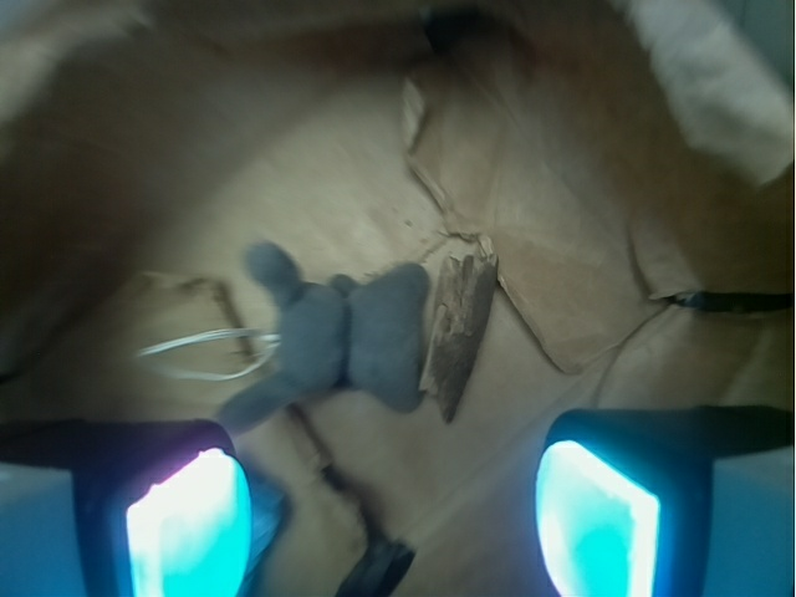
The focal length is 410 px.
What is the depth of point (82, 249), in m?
0.16
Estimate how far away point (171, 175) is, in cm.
16.4
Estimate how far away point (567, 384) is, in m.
0.17
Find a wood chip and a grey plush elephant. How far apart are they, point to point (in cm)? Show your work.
Wood chip: at (458, 326), depth: about 16.4 cm
Grey plush elephant: at (335, 340), depth: about 14.4 cm
Offset across the image: about 4.7 cm
Depth offset = 16.4 - 14.4 = 2.0 cm
Distance = sqrt(offset across the image^2 + depth offset^2) = sqrt(4.7^2 + 2.0^2) = 5.1 cm
